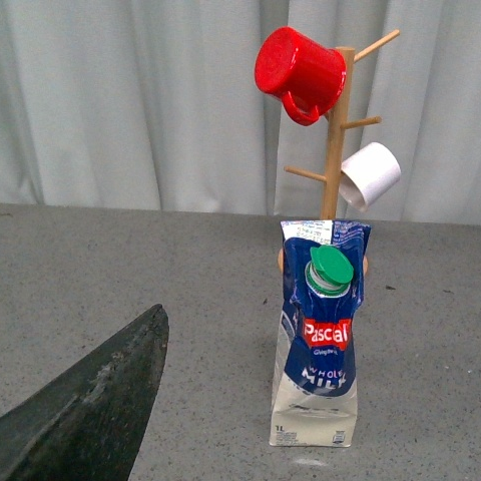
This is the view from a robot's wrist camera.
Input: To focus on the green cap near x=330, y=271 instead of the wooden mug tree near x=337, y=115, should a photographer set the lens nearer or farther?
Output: Nearer.
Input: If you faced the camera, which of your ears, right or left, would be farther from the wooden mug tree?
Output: Right.
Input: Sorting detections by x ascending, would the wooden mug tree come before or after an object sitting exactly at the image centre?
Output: After.
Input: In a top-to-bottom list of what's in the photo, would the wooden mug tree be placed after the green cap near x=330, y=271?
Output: No.
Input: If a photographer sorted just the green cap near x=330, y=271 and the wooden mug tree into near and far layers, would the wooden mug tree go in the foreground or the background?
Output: The background.
